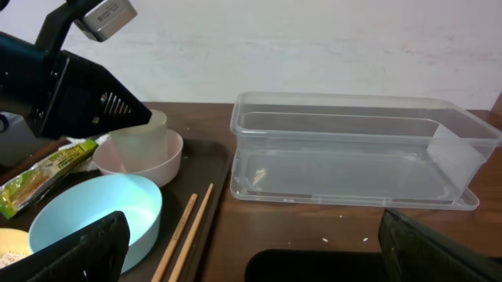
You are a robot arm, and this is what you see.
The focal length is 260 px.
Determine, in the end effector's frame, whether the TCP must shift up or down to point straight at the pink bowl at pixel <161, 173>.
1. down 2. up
1.
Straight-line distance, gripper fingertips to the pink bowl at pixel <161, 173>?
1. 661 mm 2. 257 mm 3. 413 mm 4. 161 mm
2.
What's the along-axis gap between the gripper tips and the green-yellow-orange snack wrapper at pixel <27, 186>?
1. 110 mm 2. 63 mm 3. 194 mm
3.
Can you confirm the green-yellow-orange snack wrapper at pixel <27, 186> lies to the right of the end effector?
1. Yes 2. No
2.
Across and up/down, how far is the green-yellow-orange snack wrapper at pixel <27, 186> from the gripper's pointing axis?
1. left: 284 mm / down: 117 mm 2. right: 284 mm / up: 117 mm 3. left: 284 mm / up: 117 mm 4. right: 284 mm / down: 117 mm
1.
